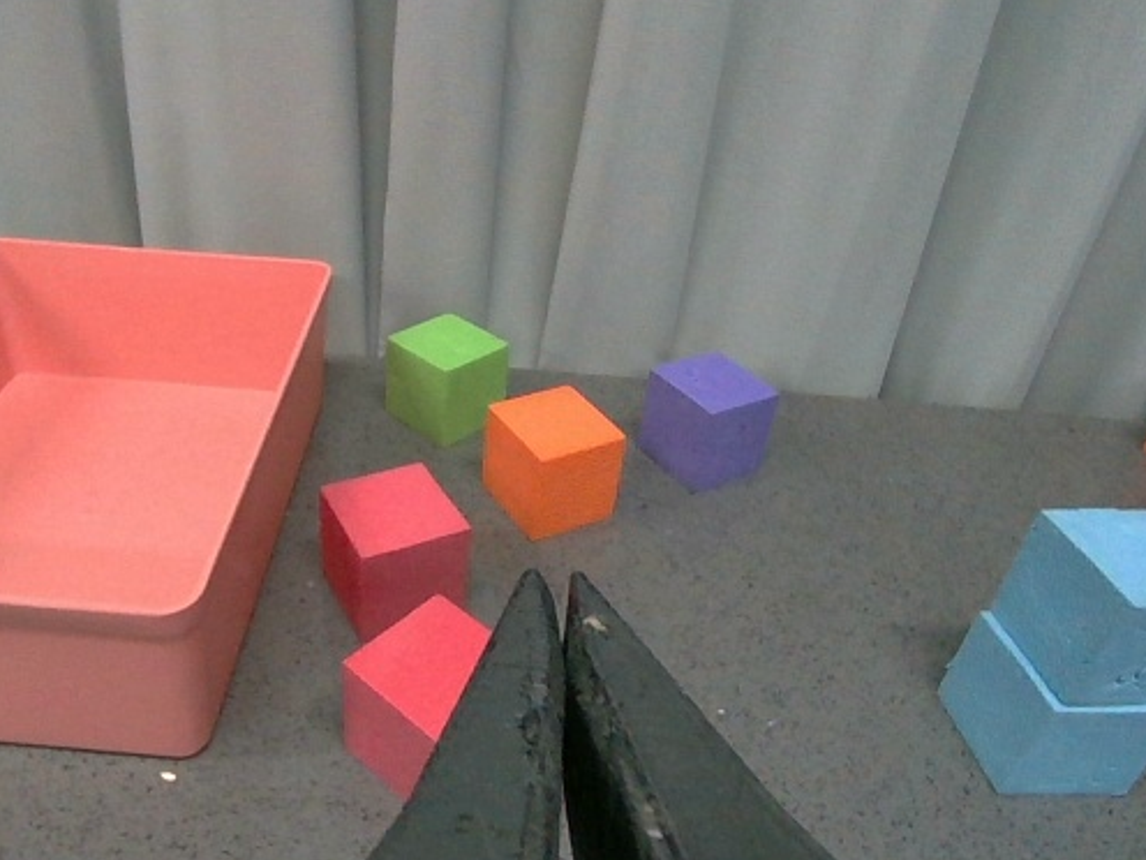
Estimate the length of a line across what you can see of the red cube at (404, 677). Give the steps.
Physical size ≈ 7.9 cm
Edges: (360, 759), (447, 599)
Size in the image = √((447 - 360)² + (759 - 599)²) = 182 px
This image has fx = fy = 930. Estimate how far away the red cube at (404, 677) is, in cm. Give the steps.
Depth = focal length · physical size / size in the image = 930 · 7.9 / 182 = 40.4 cm
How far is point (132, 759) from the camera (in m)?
0.404
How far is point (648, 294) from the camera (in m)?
0.681
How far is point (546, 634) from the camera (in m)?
0.087
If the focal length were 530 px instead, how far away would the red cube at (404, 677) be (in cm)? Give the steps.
Depth = focal length · physical size / size in the image = 530 · 7.9 / 182 = 23.0 cm
